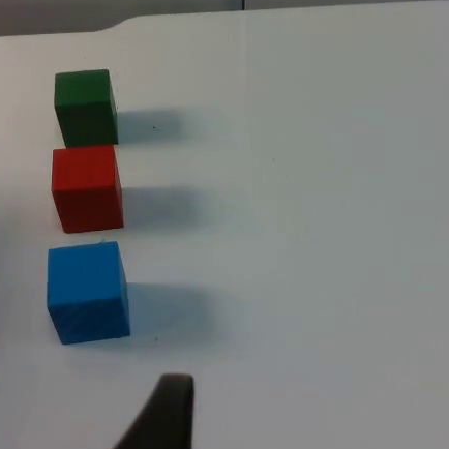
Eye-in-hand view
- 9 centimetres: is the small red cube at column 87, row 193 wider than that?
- No.
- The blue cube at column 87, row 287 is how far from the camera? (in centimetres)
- Approx. 41.5 centimetres.
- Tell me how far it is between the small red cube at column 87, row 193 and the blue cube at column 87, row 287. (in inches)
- Approx. 3.9 inches.
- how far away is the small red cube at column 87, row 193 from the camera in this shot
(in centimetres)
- Approx. 48.6 centimetres.
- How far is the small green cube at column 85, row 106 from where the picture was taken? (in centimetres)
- Approx. 55.1 centimetres.
